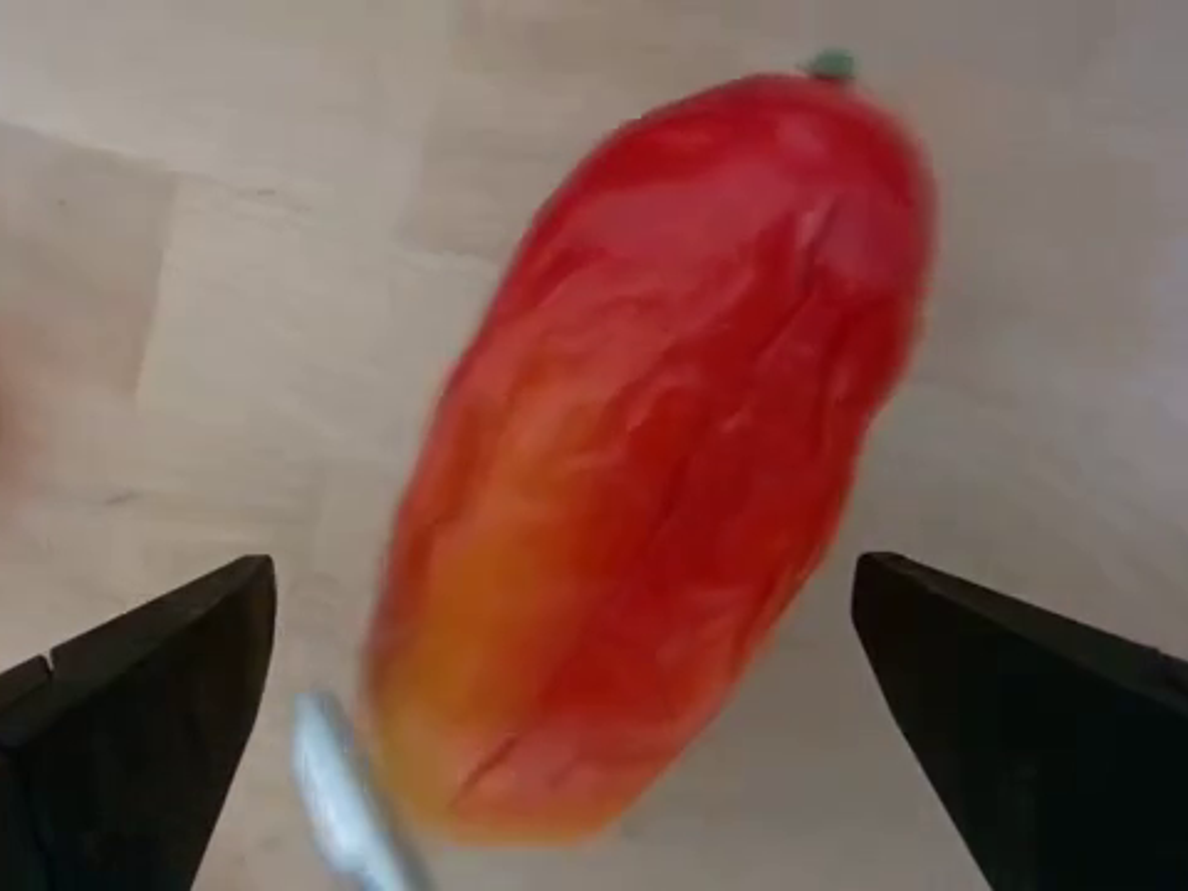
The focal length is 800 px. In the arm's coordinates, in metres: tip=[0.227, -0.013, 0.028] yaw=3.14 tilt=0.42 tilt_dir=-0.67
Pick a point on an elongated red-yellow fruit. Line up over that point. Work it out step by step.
Elongated red-yellow fruit: pixel (676, 372)
Spot straight below the gripper: (564, 583)
Error right in the picture ≈ 0.016 m
Error up in the picture ≈ 0.029 m
Picture right, in the arm's axes = (cos(yaw), sin(yaw)) = (cos(3.14), sin(3.14)) = (-1.000, 0.002)
Picture up, in the arm's axes = (-sin(yaw), cos(yaw)) = (-0.002, -1.000)
Move = error right × picture right + error up × picture up = 0.016 × (-1.000, 0.002) + 0.029 × (-0.002, -1.000) = (-0.016, -0.029) m
Goal = tip + move = (0.227, -0.013) + (-0.016, -0.029) = (0.211, -0.042) m
Length of the move = √((-0.016)² + (-0.029)²) = 0.033 m
Lined up already (within 0.02 m)? 0.033 ≥ 0.02, so no
